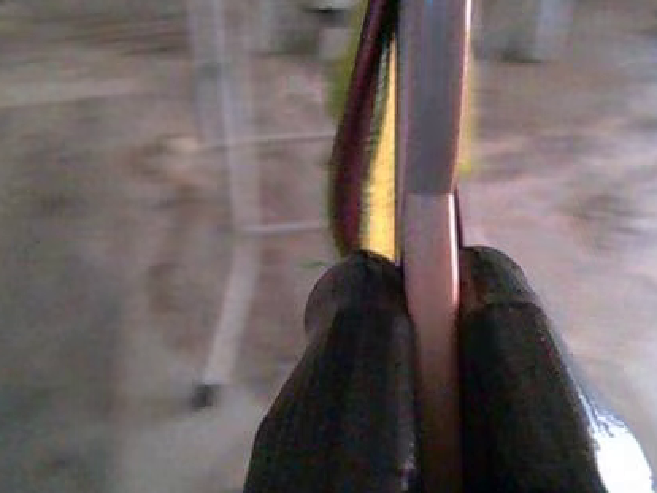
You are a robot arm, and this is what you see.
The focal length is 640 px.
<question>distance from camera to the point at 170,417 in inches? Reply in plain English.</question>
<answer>The point at 170,417 lies at roughly 36.0 inches from the camera.</answer>
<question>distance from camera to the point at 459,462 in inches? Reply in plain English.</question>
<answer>The point at 459,462 lies at roughly 2.7 inches from the camera.</answer>
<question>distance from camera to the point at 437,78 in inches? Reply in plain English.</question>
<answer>The point at 437,78 lies at roughly 3.1 inches from the camera.</answer>
